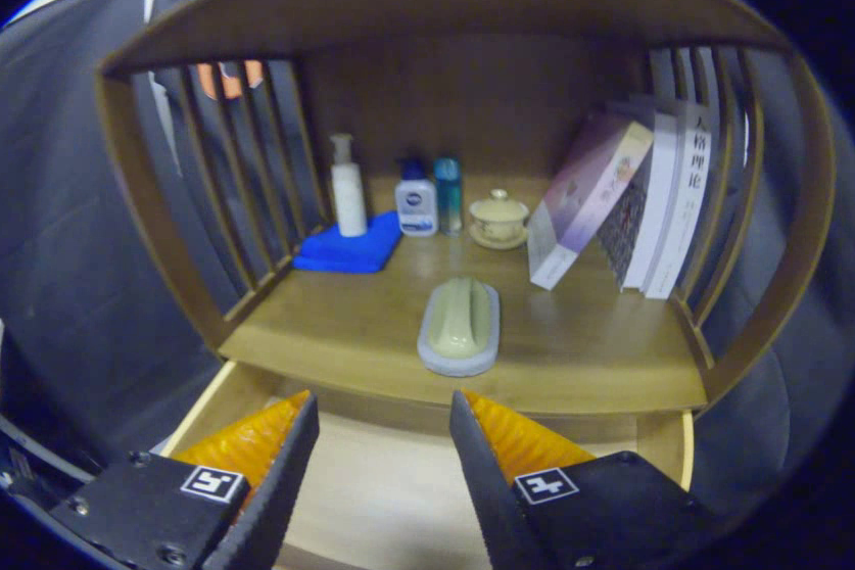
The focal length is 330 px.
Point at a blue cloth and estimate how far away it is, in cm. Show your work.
Position in the image: (336, 253)
Edges: (293, 264), (400, 237)
Size in pixels = sqrt((400 - 293)**2 + (264 - 237)**2) = 110 px
Actual size ~ 16.7 cm
Depth = focal length * actual size / size in pixels = 330 * 16.7 / 110 = 50.1 cm
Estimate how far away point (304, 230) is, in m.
0.51
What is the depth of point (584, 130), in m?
0.35
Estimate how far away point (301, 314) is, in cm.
38.4
